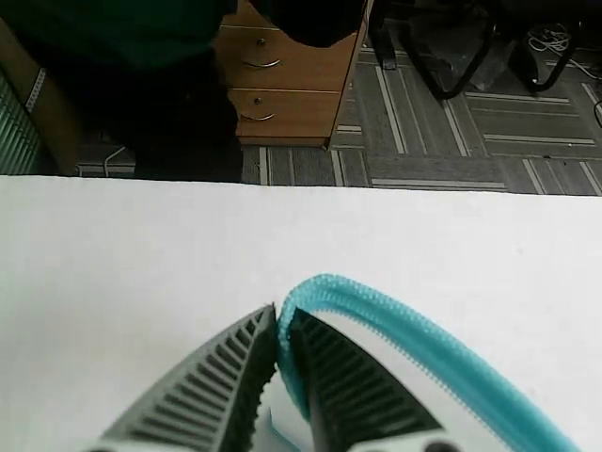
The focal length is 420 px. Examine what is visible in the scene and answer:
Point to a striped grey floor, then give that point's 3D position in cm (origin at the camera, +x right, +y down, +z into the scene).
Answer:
(451,132), at (56.2, -33.9, 158.8)

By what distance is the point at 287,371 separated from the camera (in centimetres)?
12.0

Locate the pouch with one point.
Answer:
[414, 353]

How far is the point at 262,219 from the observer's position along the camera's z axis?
13.34 inches

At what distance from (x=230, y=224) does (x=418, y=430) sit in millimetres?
264

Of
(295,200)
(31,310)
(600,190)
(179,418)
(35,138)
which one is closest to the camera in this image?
(179,418)

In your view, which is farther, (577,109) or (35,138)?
(577,109)

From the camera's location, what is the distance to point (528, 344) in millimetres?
324

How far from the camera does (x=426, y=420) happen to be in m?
0.087

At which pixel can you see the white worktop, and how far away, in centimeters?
(142, 255), 31.2 centimeters

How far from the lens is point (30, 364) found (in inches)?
10.59

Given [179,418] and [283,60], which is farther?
[283,60]

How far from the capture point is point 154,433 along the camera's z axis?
3.33 inches

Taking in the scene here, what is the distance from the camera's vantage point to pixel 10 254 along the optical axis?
298 millimetres

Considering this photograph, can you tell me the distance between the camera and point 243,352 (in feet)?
0.362

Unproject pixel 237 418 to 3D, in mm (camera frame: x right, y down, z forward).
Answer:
(-14, 42, 92)

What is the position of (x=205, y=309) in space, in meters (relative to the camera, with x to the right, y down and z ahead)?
(-0.068, 0.061, 0.300)

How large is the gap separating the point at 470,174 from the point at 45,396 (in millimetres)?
1473

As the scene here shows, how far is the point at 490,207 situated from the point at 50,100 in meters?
1.125

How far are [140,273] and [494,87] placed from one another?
1.787m
